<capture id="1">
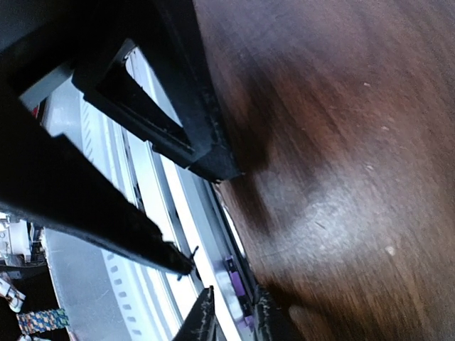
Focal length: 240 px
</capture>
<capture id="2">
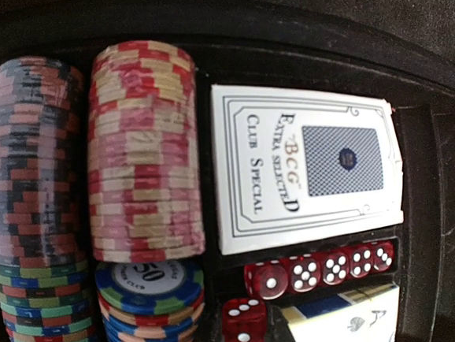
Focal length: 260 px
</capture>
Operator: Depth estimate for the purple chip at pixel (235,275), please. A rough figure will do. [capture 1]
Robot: Estimated at 4 inches.
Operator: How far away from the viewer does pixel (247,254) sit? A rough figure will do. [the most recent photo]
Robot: Roughly 4 inches from the viewpoint.
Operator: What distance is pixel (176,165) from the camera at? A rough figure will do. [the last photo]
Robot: I'd say 3 inches.
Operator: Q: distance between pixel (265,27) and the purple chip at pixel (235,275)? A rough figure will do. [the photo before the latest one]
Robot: Around 4 inches, point to point.
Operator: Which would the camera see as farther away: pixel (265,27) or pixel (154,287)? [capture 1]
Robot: Probably pixel (154,287).
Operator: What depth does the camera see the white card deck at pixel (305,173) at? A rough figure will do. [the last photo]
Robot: About 4 inches.
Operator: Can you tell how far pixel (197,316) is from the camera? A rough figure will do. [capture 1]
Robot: The depth is 3 inches.
